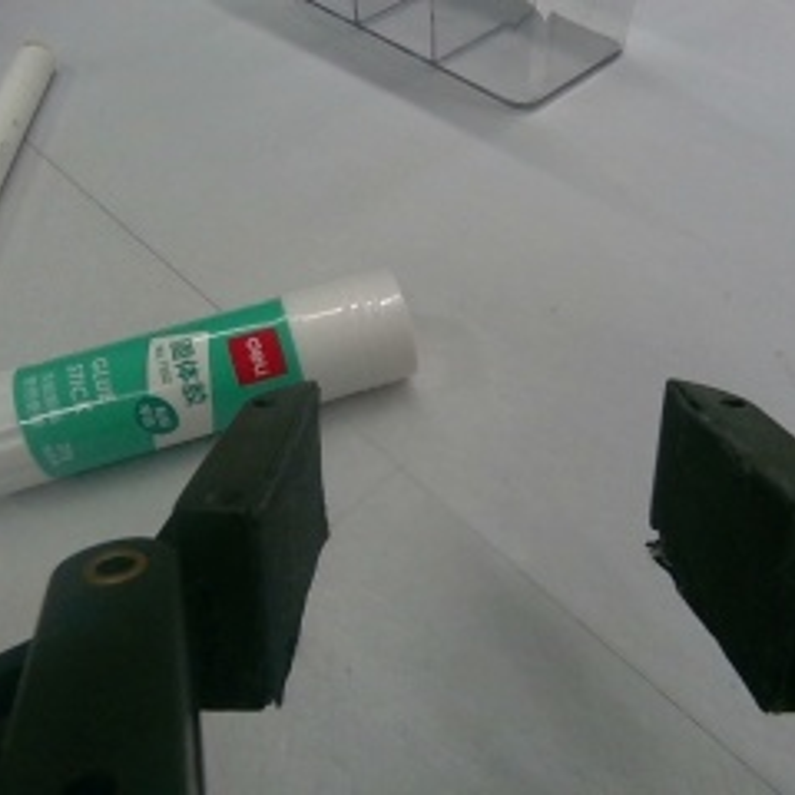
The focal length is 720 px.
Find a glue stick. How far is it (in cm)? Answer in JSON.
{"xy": [64, 415], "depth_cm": 14.5}
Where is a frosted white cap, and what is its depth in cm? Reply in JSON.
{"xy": [346, 316], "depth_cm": 15.5}
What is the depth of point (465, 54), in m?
0.243
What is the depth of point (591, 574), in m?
0.145
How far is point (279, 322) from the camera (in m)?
0.152
